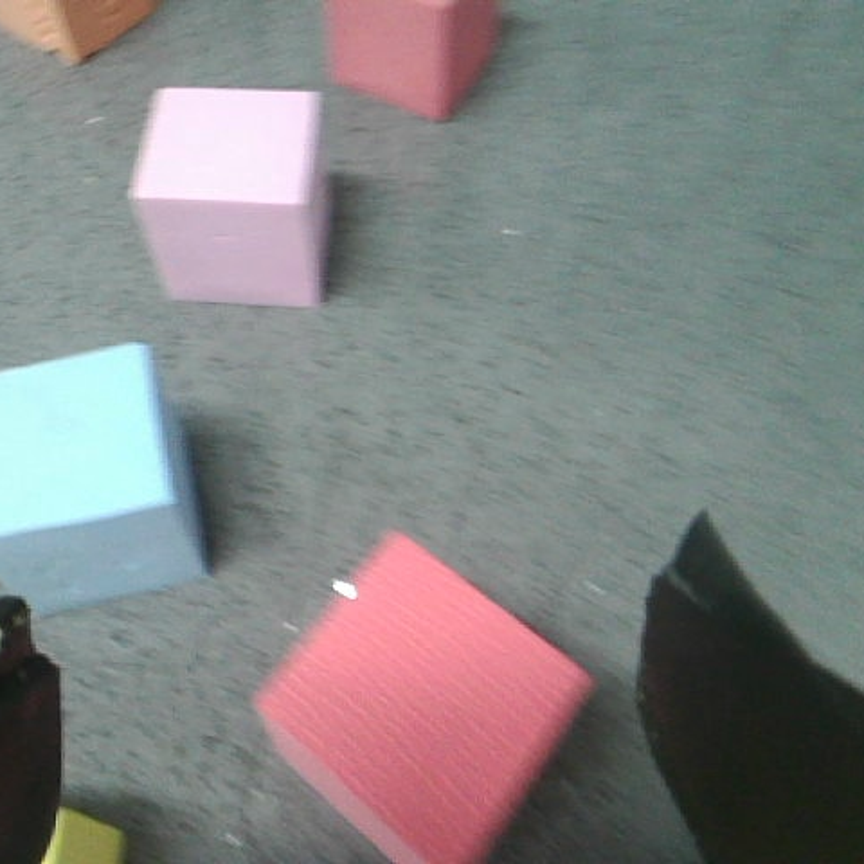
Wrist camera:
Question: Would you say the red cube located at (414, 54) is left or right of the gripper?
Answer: Right

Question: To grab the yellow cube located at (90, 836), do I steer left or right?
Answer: Left

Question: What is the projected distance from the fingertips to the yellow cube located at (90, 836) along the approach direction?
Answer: 8.0 cm

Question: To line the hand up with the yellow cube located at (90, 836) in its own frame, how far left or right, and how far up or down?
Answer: Left: 6.4 cm, down: 11.4 cm

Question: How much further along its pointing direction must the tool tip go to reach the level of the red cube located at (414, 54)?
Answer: 33.1 cm

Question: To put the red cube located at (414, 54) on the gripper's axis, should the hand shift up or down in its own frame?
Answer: Up

